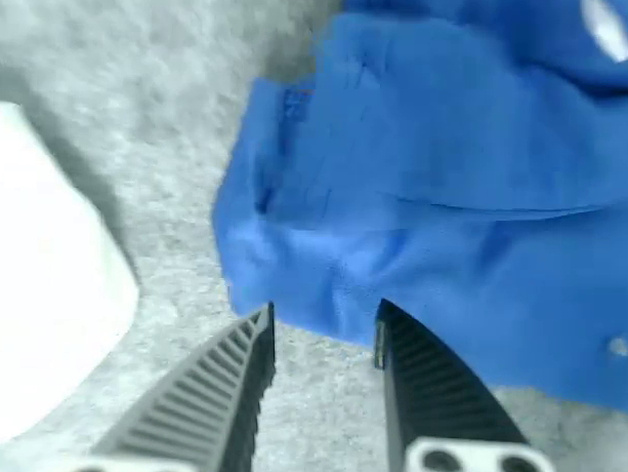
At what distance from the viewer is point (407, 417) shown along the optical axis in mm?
86

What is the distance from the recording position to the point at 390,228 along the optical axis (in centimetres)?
16.7

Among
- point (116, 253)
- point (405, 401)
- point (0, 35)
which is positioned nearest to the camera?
point (405, 401)

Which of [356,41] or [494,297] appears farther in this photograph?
[494,297]

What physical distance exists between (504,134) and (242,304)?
113 mm

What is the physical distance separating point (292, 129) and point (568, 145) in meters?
0.094

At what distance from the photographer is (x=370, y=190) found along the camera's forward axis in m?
0.161

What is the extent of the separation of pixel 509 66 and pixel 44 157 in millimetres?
152

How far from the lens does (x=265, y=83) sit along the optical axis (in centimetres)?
14.7

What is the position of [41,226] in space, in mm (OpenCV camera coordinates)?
(-89, -3, 151)

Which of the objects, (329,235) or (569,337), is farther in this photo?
(569,337)

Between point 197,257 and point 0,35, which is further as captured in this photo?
point 197,257

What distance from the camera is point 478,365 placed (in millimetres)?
195

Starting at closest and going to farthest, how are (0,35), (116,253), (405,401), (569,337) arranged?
(405,401)
(0,35)
(116,253)
(569,337)

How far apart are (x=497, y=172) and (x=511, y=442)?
0.104 metres

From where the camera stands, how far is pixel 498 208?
164mm

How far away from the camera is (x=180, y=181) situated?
163mm

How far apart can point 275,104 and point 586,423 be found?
207 millimetres

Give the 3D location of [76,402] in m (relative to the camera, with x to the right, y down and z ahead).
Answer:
(-0.105, 0.073, 0.204)

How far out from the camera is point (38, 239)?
0.153m

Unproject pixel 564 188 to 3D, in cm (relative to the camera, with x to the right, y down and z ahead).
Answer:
(8.8, -1.7, 16.3)

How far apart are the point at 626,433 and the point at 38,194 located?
0.276 m

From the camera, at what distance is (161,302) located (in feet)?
0.605
